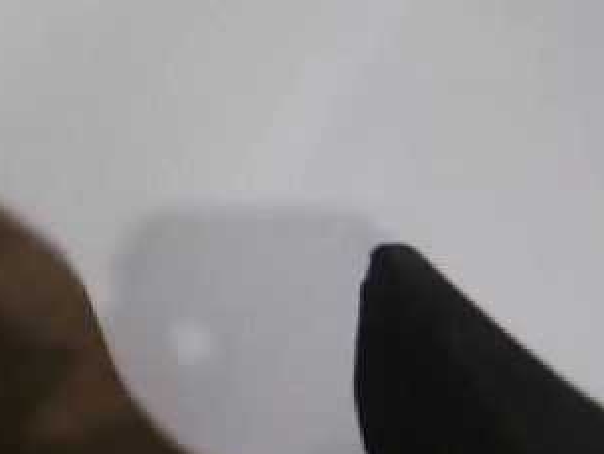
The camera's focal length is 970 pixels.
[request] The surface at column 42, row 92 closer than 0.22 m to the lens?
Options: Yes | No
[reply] No
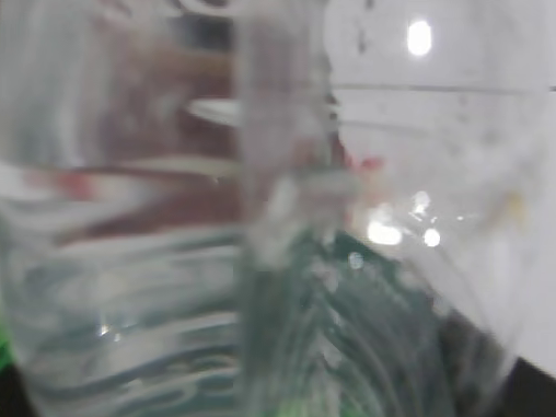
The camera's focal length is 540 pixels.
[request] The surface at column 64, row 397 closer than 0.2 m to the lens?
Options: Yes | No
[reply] Yes
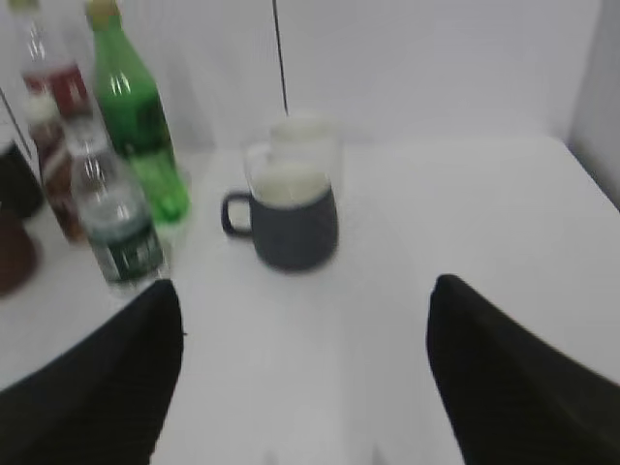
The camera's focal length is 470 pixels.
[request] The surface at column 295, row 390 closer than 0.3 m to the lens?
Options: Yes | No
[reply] No
